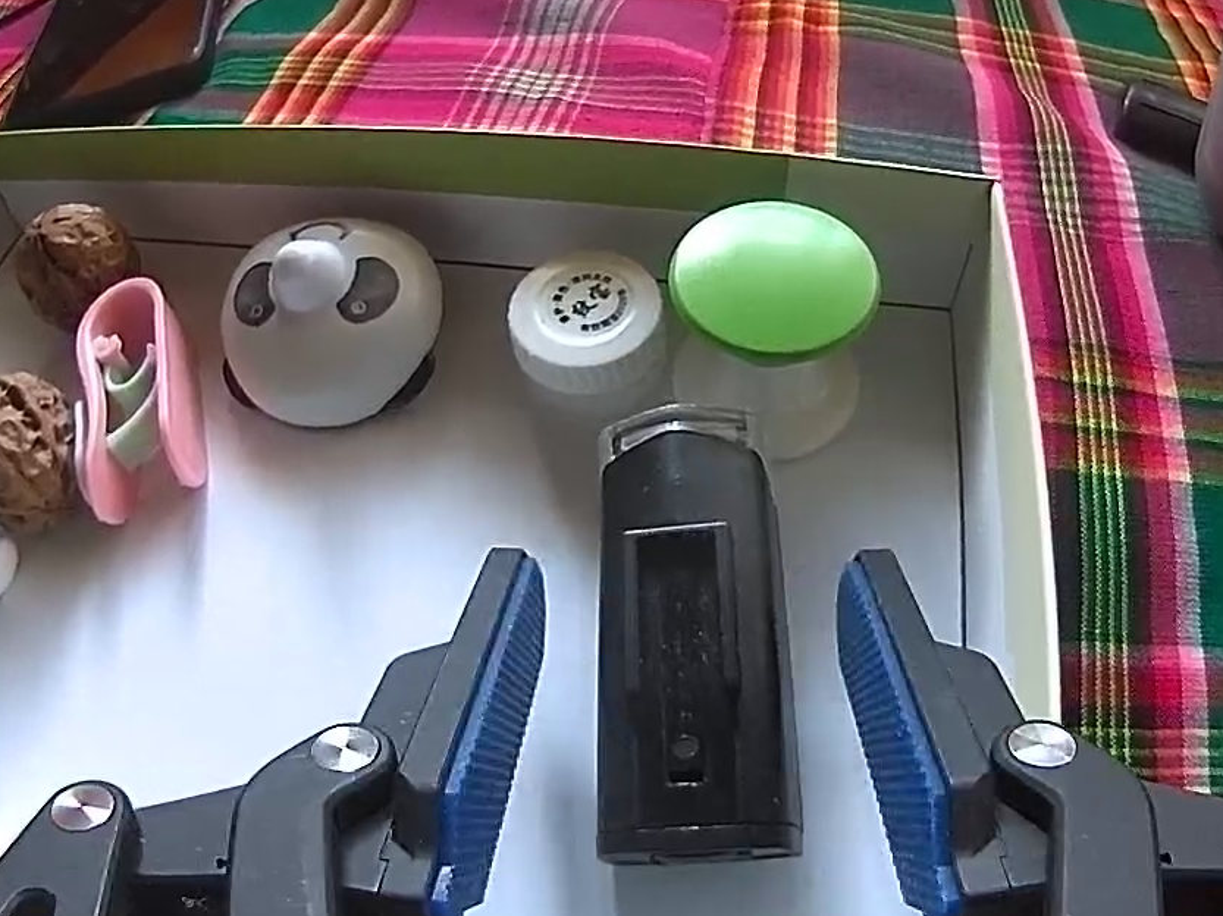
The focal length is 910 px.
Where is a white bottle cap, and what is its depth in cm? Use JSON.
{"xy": [583, 319], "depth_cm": 15.0}
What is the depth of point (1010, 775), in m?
0.074
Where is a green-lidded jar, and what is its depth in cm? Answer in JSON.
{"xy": [774, 282], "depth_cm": 13.8}
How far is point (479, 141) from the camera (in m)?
0.158
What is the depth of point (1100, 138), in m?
0.215
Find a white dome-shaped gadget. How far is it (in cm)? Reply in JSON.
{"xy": [334, 322], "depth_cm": 15.2}
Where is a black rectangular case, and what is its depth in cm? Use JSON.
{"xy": [698, 642], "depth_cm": 11.2}
